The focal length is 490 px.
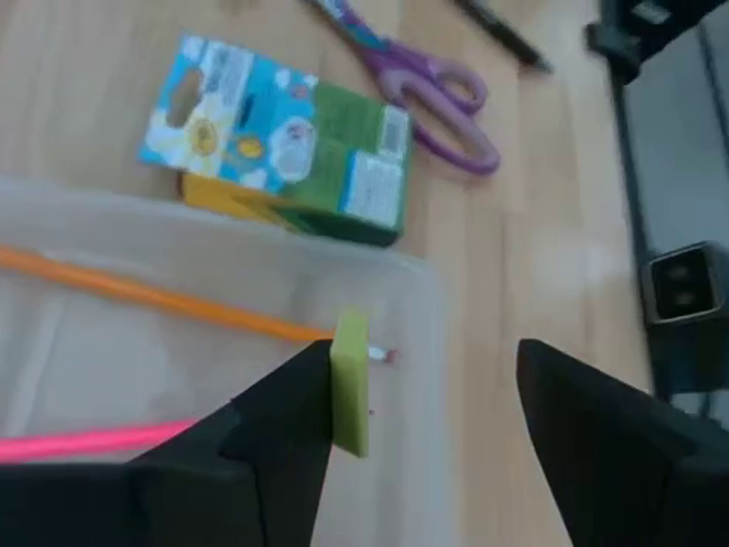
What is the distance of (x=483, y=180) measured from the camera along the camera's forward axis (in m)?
0.299

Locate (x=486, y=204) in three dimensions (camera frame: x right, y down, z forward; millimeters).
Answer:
(74, -41, 293)

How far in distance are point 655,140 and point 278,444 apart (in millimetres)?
2126

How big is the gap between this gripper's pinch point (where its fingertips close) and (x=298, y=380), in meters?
0.035

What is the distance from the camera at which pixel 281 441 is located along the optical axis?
0.069 m

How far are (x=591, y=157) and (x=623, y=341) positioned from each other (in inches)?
5.24

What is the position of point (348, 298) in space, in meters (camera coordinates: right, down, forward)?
(-0.007, 0.012, 0.236)

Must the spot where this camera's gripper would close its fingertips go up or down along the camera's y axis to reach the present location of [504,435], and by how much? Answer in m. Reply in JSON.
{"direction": "down", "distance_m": 0.063}

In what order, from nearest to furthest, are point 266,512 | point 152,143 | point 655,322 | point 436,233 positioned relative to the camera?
point 266,512
point 152,143
point 436,233
point 655,322

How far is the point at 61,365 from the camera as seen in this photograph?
187mm

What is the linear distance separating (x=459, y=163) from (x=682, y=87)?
7.395 ft

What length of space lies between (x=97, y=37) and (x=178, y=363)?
0.523ft

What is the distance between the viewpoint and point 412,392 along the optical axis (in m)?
0.230

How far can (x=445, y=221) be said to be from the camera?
0.278 m

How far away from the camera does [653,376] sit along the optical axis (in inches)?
11.86

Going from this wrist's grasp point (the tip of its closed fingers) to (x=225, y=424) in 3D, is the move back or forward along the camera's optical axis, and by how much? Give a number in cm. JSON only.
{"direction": "back", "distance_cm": 4.0}

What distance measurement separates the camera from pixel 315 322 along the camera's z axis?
226mm

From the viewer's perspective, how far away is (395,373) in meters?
0.233

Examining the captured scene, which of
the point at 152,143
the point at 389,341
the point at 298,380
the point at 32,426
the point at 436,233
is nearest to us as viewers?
the point at 298,380

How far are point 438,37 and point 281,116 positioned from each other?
156 millimetres

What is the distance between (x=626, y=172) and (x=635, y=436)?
346 mm

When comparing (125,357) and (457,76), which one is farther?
(457,76)

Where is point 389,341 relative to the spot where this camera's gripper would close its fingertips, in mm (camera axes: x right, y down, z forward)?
(-2, 12, 128)

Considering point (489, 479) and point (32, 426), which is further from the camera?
point (489, 479)

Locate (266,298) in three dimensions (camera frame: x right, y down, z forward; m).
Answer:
(-0.043, 0.011, 0.221)

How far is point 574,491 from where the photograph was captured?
0.080 metres

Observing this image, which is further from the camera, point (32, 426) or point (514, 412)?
point (514, 412)
